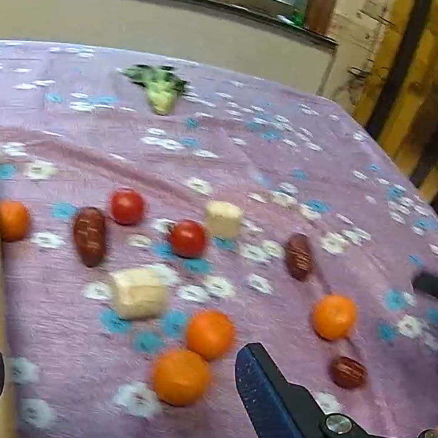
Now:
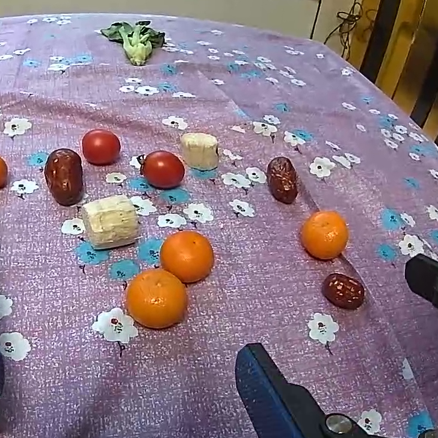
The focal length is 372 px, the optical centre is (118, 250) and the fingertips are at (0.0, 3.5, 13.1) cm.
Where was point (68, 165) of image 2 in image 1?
[98, 226]
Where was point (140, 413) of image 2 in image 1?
out of view
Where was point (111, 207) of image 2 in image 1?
[143, 282]
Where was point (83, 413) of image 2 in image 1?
out of view
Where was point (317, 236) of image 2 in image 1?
[329, 319]
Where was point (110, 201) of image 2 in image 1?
[141, 275]
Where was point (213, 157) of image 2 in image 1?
[235, 228]
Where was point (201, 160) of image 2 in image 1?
[224, 231]
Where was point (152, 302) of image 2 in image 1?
[176, 380]
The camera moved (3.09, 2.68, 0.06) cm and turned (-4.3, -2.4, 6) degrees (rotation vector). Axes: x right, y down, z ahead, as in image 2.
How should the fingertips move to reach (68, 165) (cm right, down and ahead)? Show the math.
Same point in image 1: (98, 226)
Lens distortion: small
With the camera's turn undone = (98, 226) rotated by (4.3, 2.4, -6) degrees = (110, 199)
Disparity in x = 110 - 68 = 42 px
Pixels from centre = 110 - 118 = -8 px
Depth = (focal length · move right - pixels from centre · move ahead) / disparity = (372 · 3.09 - (-8) · 0.06) / 42 = (1149.48 - (-0.48)) / 42 = 1149.96 / 42 = 27.4 cm
Right of the camera ≈ -3.8 cm
Down from the camera ≈ -6.4 cm
Offset = (right, down, depth) - fingertips = (-3.8, -6.4, 27.4) - (0.0, 3.5, 13.1) = (-3.8, -9.9, 14.3) cm
If I closed now, would that point be between the fingertips? no
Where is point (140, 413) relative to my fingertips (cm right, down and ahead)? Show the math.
Same point in image 1: out of view, so can't triangulate
Depth by eye ≈ 17.8 cm
Right of the camera ≈ 1.1 cm
Down from the camera ≈ 8.4 cm
Offset = (right, down, depth) - fingertips = (1.1, 8.4, 17.8) - (0.0, 3.5, 13.1) = (1.1, 4.9, 4.7) cm
If I closed now, would that point be between the fingertips? no
